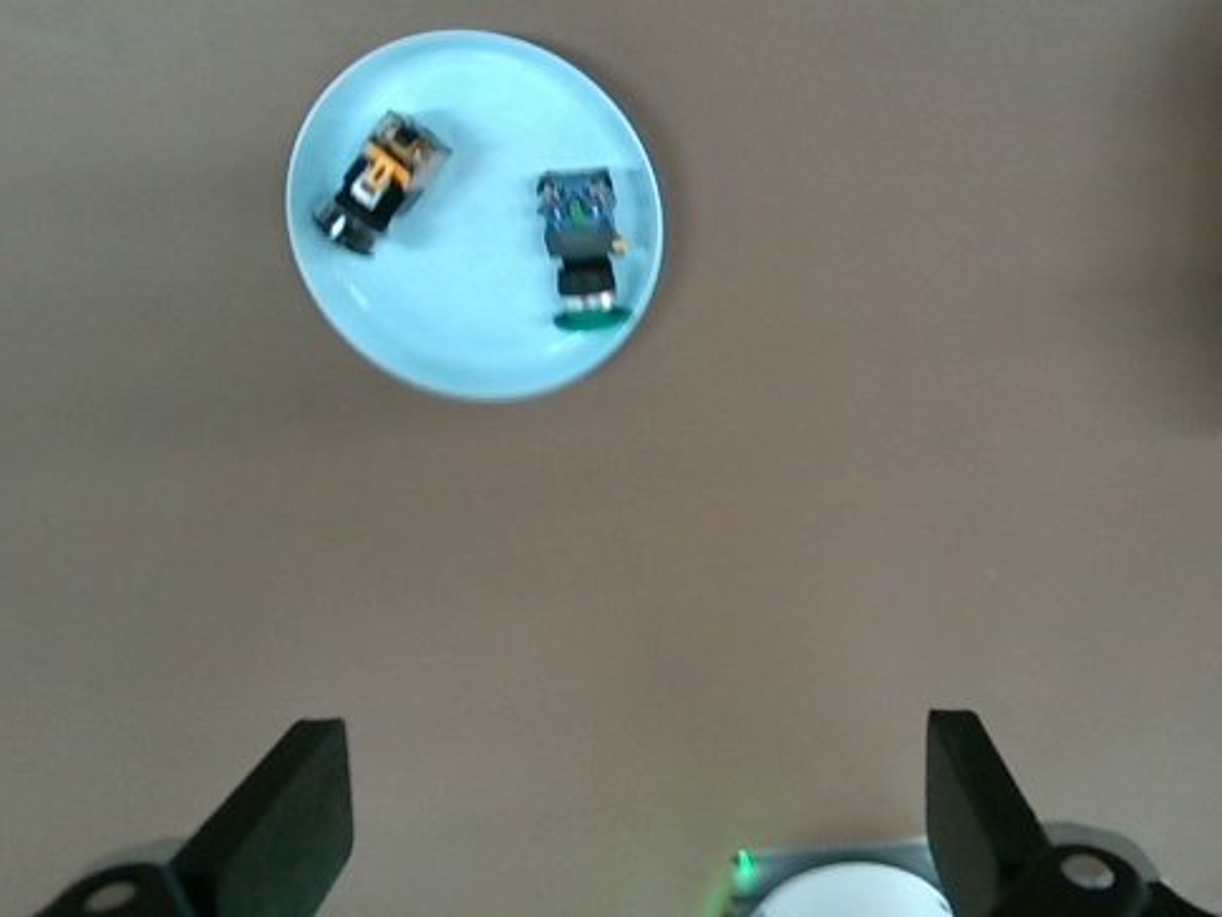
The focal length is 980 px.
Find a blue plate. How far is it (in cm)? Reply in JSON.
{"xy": [449, 308], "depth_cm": 51.7}
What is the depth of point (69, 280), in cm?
51.1
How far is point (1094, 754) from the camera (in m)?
0.637
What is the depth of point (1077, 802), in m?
0.652
